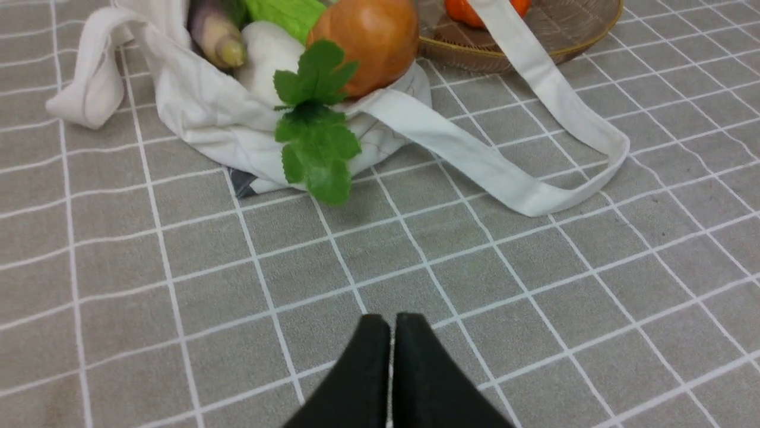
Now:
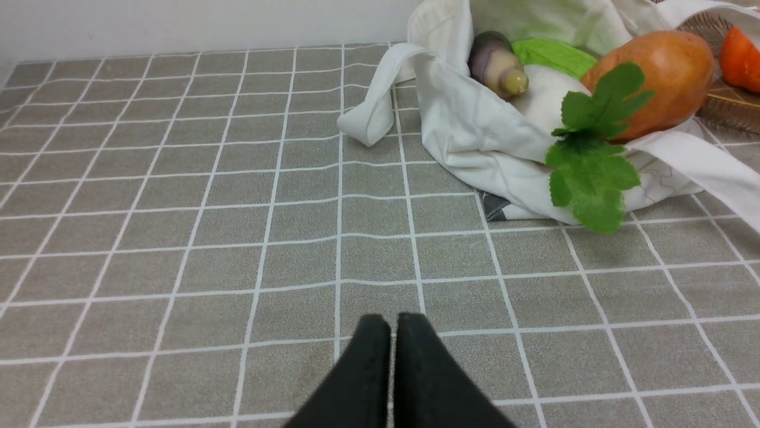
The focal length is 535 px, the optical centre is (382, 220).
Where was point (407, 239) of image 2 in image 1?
[152, 234]
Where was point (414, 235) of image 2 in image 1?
[161, 229]
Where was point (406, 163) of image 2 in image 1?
[143, 143]
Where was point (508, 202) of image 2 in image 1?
[254, 176]
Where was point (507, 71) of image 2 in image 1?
[222, 41]
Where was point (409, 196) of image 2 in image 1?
[151, 183]
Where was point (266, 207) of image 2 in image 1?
out of view
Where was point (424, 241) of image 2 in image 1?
[172, 234]
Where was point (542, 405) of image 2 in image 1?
[300, 380]
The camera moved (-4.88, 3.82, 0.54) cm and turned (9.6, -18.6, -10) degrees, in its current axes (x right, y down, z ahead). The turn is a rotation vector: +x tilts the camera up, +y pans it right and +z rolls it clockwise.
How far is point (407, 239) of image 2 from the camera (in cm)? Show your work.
In image 1: (152, 234)
Lens distortion: small
With the camera's turn undone = (152, 234) rotated by (-9.6, 18.6, 10) degrees = (330, 297)
Shift in x = 330 − 407 = -77 px
Pixels from centre = 330 − 382 = -52 px
Depth = (focal length × move right − pixels from centre × move ahead) ÷ shift = (535 × (-4.88) − (-52) × 0.54) ÷ (-77) = (-2610.8 − (-28.08)) ÷ (-77) = -2582.72 ÷ (-77) = 33.5 cm
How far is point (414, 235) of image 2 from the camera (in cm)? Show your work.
In image 1: (161, 229)
Lens distortion: small
With the camera's turn undone = (161, 229) rotated by (-9.6, 18.6, 10) degrees = (338, 294)
Shift in x = 338 − 414 = -76 px
Pixels from centre = 338 − 382 = -44 px
Depth = (focal length × move right − pixels from centre × move ahead) ÷ shift = (535 × (-4.88) − (-44) × 0.54) ÷ (-76) = (-2610.8 − (-23.76)) ÷ (-76) = -2587.04 ÷ (-76) = 34.0 cm
